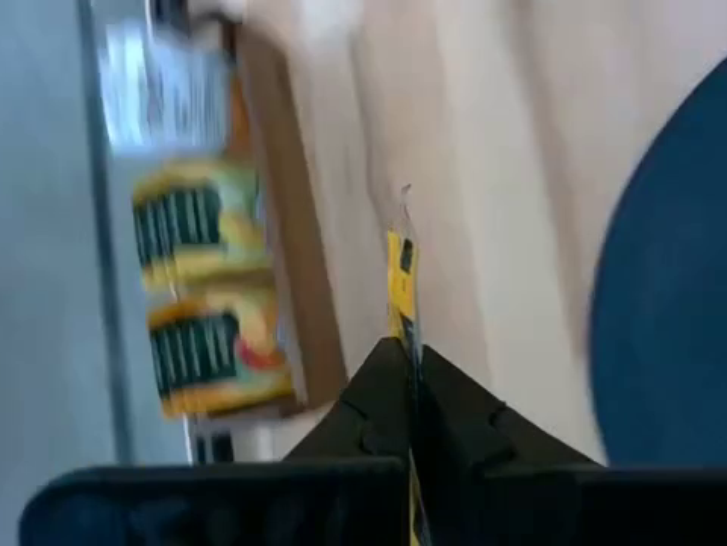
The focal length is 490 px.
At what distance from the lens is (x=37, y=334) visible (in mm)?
1749

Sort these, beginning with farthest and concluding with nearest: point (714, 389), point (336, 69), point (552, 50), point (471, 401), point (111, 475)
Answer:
point (336, 69), point (552, 50), point (714, 389), point (471, 401), point (111, 475)

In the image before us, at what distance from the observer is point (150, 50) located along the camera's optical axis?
0.28m

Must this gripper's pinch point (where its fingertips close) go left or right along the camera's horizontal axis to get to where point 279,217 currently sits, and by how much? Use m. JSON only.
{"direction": "left", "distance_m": 0.059}

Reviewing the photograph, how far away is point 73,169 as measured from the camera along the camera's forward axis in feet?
5.58

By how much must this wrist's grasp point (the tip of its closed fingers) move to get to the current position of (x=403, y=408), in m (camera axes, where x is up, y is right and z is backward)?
(0.000, -0.005, 0.036)

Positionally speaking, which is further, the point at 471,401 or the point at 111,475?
the point at 471,401

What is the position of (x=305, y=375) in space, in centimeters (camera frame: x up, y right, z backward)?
(-5.6, -3.2, -26.7)

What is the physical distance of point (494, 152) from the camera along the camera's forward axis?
27.5 centimetres

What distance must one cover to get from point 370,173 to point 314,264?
6.6 cm

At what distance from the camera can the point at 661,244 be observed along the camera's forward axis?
238 millimetres

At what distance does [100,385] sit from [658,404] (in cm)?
172.9

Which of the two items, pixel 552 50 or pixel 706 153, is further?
pixel 552 50

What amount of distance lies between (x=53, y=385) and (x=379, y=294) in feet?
5.96

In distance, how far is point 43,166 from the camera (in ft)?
5.80

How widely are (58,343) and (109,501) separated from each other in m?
1.98

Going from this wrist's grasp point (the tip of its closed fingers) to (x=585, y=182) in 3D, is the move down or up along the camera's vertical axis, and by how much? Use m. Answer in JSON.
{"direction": "up", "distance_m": 0.067}

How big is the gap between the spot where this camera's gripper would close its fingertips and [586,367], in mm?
178

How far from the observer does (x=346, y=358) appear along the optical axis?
12.12 inches

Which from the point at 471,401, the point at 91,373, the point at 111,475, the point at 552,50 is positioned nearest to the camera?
the point at 111,475

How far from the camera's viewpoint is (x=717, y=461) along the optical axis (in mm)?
225

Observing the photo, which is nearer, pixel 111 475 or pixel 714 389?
pixel 111 475

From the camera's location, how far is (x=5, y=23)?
1.89 meters

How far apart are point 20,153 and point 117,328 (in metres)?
0.82

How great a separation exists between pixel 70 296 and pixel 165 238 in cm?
166.8

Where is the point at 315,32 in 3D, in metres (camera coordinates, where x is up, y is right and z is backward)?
(0.160, -0.032, -0.327)

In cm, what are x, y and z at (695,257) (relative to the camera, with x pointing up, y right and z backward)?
(0.8, 15.9, -23.1)
